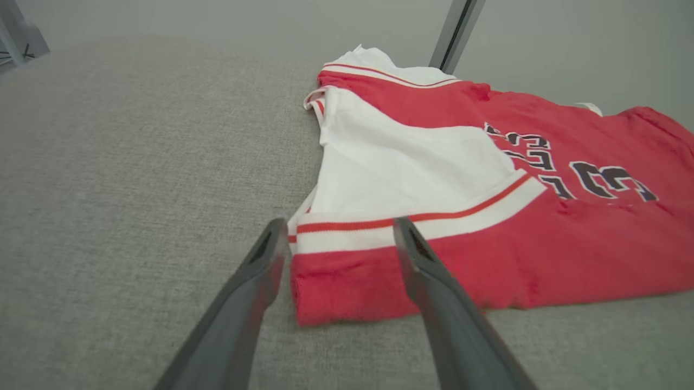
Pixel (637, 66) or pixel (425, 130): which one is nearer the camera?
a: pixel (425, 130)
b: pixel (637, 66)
a

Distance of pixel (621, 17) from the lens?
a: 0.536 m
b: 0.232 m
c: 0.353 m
a

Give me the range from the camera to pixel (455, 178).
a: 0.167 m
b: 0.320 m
a

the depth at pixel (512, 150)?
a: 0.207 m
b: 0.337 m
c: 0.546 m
a

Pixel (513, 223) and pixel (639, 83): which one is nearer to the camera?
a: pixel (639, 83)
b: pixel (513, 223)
b

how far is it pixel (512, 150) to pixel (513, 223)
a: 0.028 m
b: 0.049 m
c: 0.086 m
c

